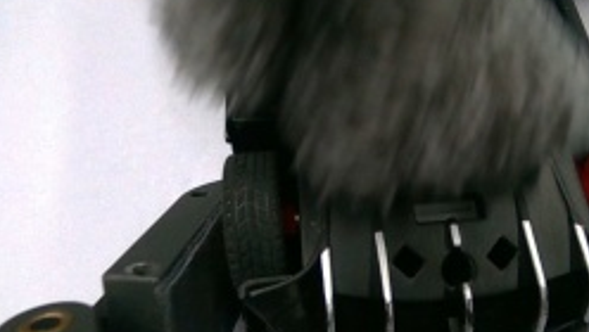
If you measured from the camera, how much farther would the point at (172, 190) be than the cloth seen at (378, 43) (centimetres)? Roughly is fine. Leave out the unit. 5
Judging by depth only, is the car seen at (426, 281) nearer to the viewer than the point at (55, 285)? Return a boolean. true
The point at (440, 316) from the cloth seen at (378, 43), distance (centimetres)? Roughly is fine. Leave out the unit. 4
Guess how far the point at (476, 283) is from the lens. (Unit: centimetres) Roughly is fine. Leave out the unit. 7
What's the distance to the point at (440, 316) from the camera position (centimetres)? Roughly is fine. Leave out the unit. 7
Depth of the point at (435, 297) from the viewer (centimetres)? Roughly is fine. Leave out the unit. 7
